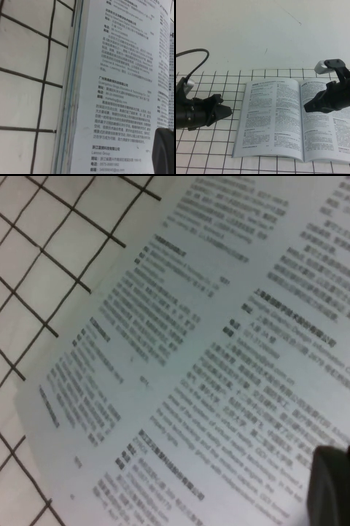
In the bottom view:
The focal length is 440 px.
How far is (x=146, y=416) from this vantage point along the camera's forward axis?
270mm

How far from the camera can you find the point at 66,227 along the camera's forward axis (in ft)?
1.141

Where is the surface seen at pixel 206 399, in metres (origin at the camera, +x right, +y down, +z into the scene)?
(0.018, 0.028, 0.255)

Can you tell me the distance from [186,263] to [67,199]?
0.434 ft

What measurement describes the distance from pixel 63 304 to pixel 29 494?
5.33 inches

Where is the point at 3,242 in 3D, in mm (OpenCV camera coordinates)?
(-146, -93, 379)

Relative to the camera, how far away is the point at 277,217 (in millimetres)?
268

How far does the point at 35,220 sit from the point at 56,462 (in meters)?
0.199

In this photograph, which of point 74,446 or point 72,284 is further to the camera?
point 72,284

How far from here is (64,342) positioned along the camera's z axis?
0.316m

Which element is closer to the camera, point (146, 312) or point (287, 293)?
point (287, 293)

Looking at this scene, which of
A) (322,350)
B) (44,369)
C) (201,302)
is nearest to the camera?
(322,350)

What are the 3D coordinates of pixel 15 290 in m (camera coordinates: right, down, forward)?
(-0.127, -0.048, 0.355)

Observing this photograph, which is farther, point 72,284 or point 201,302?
point 72,284

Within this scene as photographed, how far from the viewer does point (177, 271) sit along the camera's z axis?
289mm

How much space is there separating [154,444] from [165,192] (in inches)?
6.83

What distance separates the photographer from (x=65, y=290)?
329 millimetres

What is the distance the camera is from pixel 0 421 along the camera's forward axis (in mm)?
325

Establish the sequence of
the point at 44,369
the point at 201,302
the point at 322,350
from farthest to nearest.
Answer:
the point at 44,369, the point at 201,302, the point at 322,350

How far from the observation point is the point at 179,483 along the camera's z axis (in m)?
0.249

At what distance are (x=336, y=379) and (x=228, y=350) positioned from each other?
0.061m

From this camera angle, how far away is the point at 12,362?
33.5cm

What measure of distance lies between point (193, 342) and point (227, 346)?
22 millimetres
